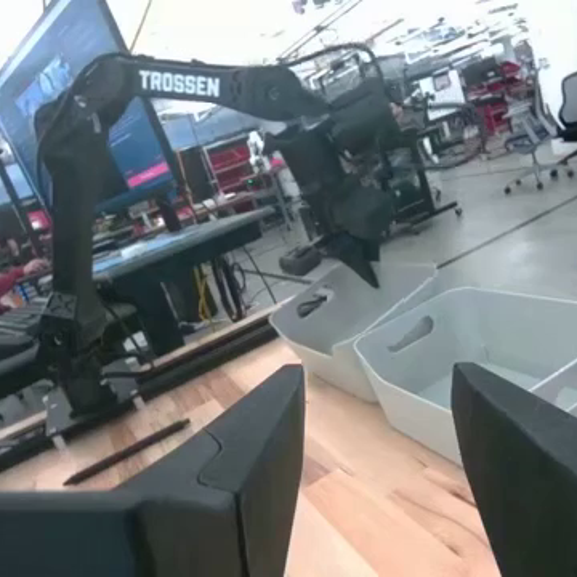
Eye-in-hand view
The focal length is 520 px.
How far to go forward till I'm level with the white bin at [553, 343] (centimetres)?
29.1 centimetres
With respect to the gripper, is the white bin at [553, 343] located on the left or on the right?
right
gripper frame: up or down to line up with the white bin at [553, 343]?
down
